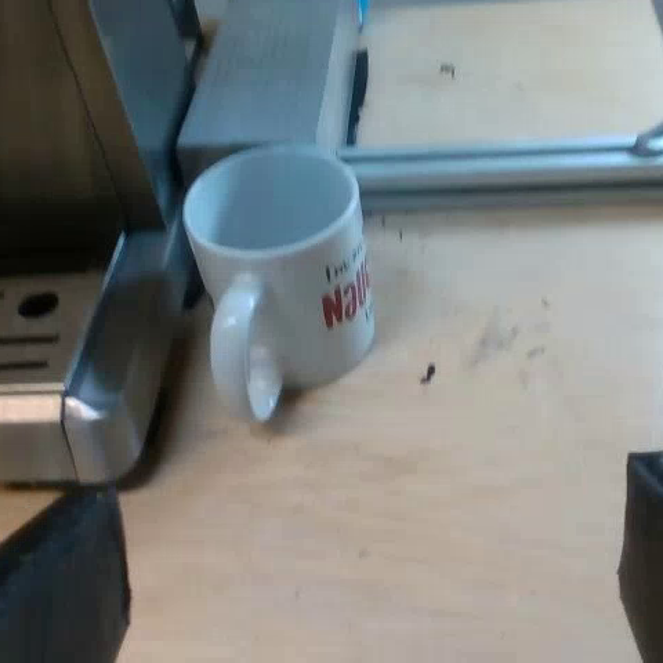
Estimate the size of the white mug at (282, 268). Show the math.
Real size ≈ 11.9 cm
Opposite edges: (260, 149), (305, 386)
Size in the image = √((305 - 260)² + (386 - 149)²) = 241 px
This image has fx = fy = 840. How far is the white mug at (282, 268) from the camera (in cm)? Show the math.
Depth = focal length × real size / size in the image = 840 × 11.9 / 241 = 41.5 cm
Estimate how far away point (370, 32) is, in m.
0.683
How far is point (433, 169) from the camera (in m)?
0.496
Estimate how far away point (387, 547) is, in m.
0.361
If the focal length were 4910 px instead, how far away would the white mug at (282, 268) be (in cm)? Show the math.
Depth = focal length × real size / size in the image = 4910 × 11.9 / 241 = 242.4 cm
